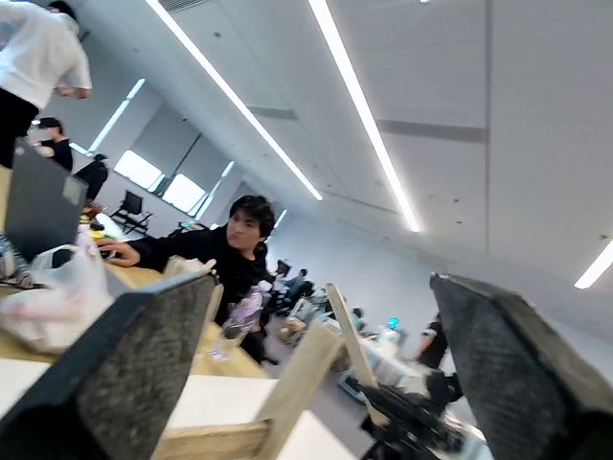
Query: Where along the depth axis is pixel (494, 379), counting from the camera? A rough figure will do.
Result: Roughly 6 centimeters.
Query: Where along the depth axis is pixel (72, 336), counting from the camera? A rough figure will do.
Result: Roughly 44 centimeters.
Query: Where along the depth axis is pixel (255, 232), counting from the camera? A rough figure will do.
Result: Roughly 113 centimeters.
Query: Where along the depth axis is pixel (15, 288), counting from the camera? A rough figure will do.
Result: Roughly 48 centimeters.
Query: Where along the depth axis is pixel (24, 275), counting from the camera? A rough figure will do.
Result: Roughly 50 centimeters.
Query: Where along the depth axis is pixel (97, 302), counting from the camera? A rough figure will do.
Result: Roughly 48 centimeters.
